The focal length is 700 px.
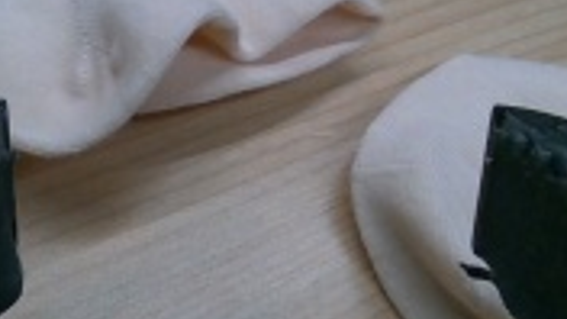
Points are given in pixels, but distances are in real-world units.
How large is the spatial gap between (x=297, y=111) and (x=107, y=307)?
63mm

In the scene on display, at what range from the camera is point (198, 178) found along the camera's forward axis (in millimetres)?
143

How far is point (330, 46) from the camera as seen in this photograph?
15.9cm

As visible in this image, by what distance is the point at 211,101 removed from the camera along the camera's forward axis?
6.12 inches

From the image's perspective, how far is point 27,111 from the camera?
0.121 metres

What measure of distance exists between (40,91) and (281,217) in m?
0.054

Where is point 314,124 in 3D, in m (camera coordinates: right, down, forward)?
(0.006, -0.008, 0.159)

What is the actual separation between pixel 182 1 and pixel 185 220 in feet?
0.139

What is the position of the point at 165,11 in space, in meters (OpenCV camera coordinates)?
(-0.022, -0.027, 0.125)

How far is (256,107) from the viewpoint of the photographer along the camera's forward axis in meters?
0.157

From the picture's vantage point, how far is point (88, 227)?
131 mm

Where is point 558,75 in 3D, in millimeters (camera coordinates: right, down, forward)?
(64, -20, 177)

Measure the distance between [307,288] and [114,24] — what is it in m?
0.062

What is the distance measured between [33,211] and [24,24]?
37 mm

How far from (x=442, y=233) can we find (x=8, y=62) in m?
0.089

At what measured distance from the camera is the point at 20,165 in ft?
0.442

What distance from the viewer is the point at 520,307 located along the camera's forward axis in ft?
0.319

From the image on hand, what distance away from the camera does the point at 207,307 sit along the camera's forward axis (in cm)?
12.8
